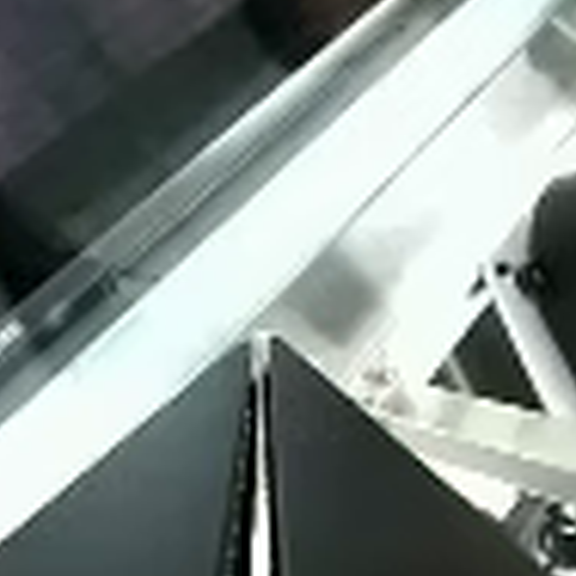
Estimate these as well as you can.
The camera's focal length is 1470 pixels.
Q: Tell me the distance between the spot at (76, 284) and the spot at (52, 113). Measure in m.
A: 0.064 metres
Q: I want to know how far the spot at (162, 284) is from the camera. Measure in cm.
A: 56.6 centimetres
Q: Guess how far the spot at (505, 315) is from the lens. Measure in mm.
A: 701 millimetres
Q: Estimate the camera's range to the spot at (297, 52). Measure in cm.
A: 65.1 centimetres
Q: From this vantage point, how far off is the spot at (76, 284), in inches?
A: 21.5 inches
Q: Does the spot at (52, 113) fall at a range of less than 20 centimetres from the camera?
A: no
